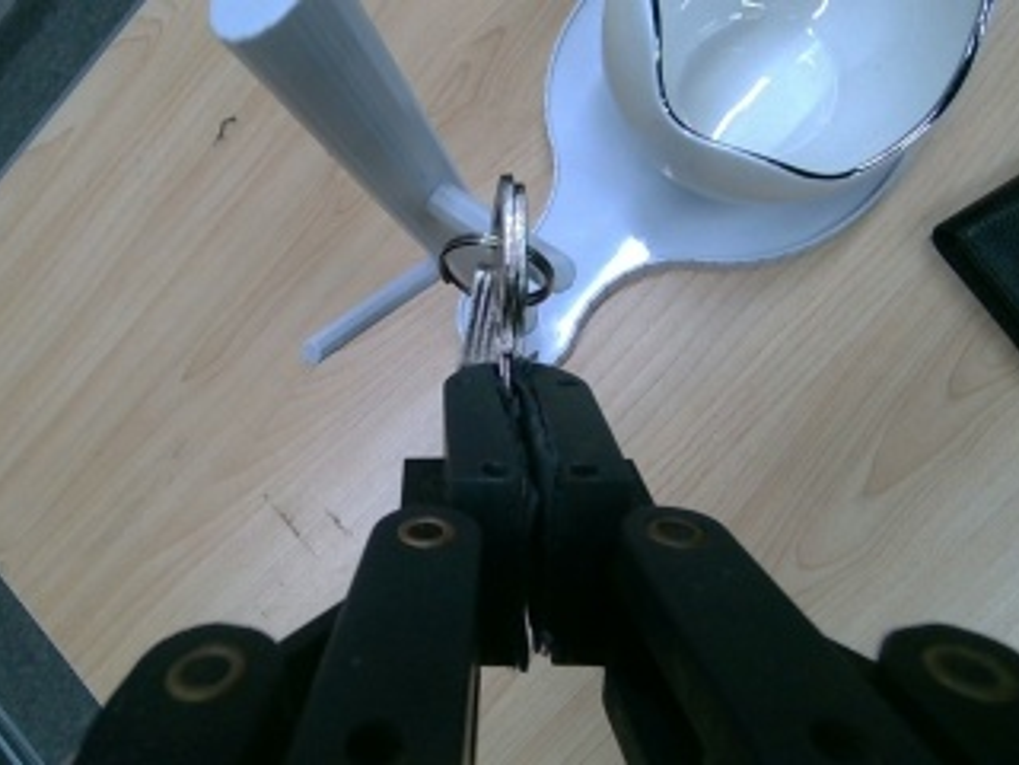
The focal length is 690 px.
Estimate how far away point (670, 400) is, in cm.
32.5
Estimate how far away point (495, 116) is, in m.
0.35
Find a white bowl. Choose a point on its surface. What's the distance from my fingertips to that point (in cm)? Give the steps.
Where the fingertips would meet: pixel (498, 428), depth ≈ 11.4 cm
White bowl: pixel (778, 94), depth ≈ 31.3 cm
Ahead = object depth − fingertip depth = 31.3 − 11.4 = 19.9 cm
Right of the fingertips ≈ 14.5 cm
Down from the fingertips ≈ -13.9 cm
Total distance = √(ahead² + right² + down²) = √(19.9² + 14.5² + (-13.9)²) = 28.3 cm
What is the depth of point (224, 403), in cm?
37.2
